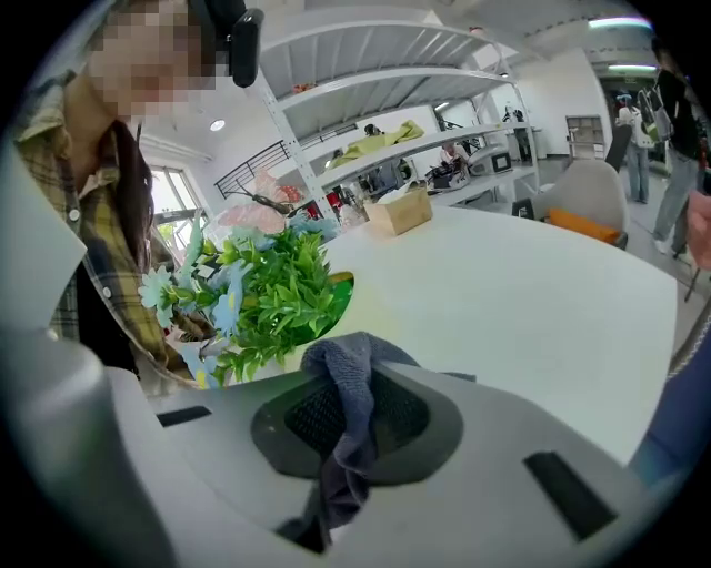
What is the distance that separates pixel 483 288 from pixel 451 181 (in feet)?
3.60

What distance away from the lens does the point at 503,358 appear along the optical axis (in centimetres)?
11.3

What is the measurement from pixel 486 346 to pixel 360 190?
45.77 inches

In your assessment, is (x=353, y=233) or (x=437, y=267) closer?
(x=437, y=267)

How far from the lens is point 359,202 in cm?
105.0

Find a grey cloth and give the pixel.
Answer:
[357, 408]

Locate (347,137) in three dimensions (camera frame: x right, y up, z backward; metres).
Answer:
(-0.516, 5.803, -5.587)

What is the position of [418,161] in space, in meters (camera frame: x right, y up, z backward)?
(1.692, 3.451, -4.146)

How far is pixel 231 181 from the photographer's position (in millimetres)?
5438

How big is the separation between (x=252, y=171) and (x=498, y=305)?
8299 millimetres

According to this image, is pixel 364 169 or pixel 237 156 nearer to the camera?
pixel 364 169

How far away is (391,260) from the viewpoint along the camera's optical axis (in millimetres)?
328

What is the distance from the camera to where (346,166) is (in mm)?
722

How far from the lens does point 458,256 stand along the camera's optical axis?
0.25 metres

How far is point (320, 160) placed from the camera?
606.8 centimetres

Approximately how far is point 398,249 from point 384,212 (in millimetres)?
113

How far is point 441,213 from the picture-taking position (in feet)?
1.34

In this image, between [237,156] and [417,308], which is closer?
[417,308]
